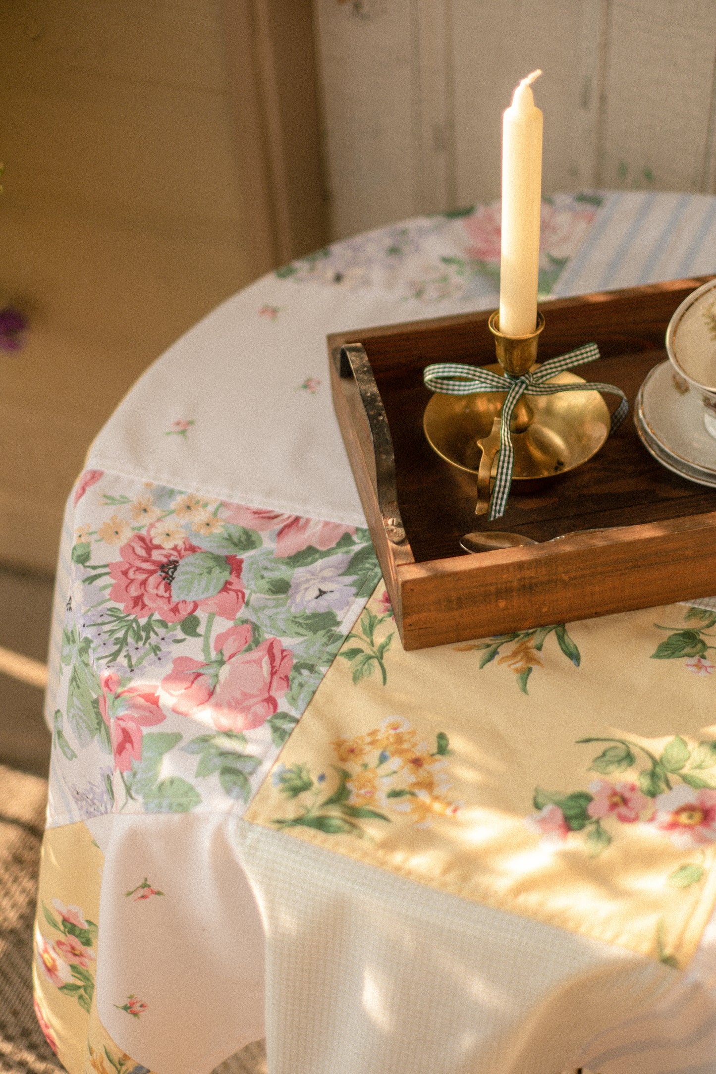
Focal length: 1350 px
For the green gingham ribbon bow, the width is 0.11m.
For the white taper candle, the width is 0.02m.
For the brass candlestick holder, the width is 0.11m.
